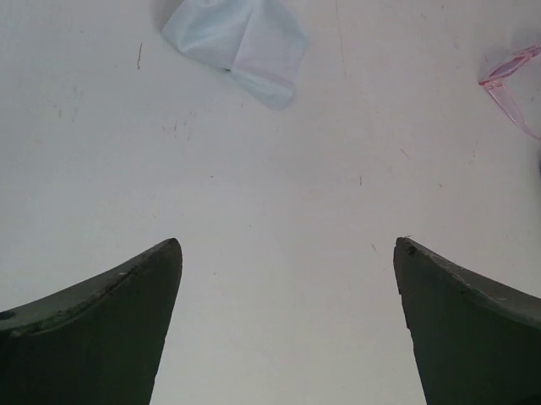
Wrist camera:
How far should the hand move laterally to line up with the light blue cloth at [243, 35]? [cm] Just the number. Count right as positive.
-4.3
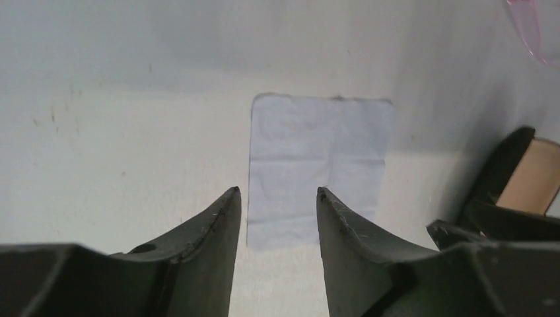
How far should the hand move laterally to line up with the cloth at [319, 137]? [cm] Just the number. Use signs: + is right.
+3.5
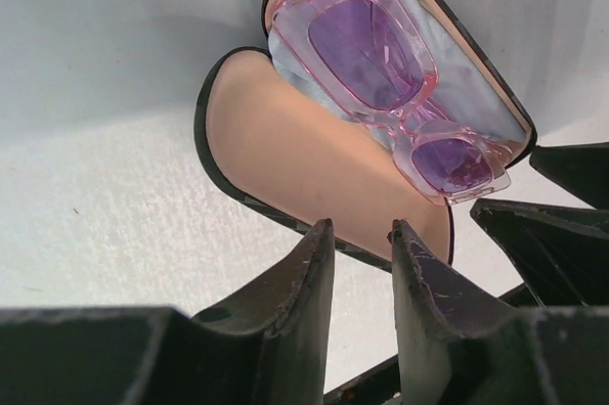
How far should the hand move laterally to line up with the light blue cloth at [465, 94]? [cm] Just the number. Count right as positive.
+4.4
